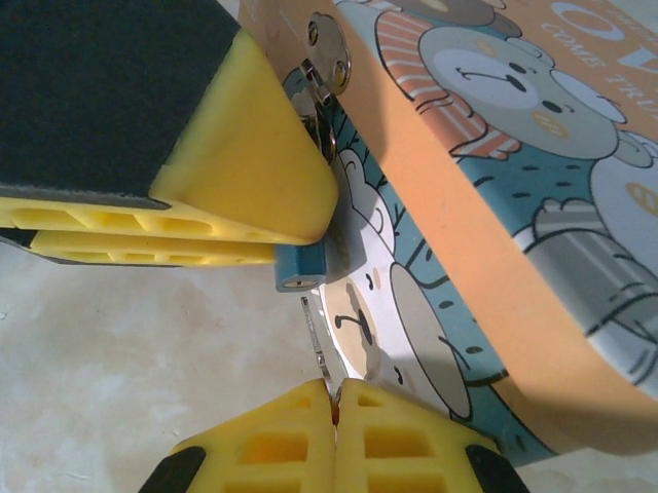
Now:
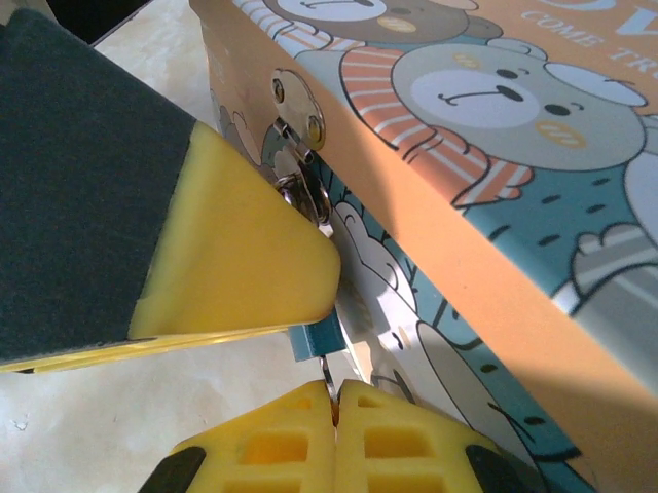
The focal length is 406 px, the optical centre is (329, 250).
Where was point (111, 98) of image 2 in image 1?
out of view
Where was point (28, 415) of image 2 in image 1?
[7, 306]
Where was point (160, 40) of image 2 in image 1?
out of view
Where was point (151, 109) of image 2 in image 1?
moved
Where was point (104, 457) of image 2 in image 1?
[88, 341]
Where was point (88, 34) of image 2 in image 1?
out of view
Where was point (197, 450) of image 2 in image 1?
on the gripper
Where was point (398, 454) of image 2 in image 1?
on the gripper
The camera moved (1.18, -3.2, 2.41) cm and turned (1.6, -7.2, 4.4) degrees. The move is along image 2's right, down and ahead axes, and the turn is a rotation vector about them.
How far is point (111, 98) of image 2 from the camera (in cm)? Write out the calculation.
Same point in image 1: out of view, so can't triangulate
Estimated depth ~ 6.2 cm
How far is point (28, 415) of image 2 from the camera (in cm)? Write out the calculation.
Same point in image 1: (7, 306)
Lens distortion: small
Corrected for the turn = (7, 306) rotated by (-1.6, 7.2, -4.4) degrees = (87, 333)
Shift in y = 333 - 415 = -82 px
Pixels from centre = 333 - 250 = 83 px
Depth = (focal length * move down - pixels from centre * move ahead) / shift = (406 * (-3.2) - 83 * 2.41) / (-82) = (-1299.2 - 200.03) / (-82) = -1499.23 / (-82) = 18.3 cm
